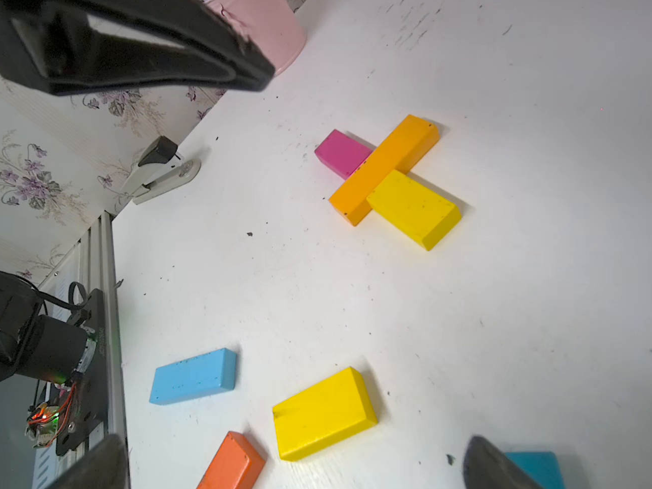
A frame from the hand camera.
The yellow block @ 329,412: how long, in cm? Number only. 6.2
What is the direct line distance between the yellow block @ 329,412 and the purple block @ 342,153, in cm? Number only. 19.7
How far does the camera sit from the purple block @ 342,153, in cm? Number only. 29.4
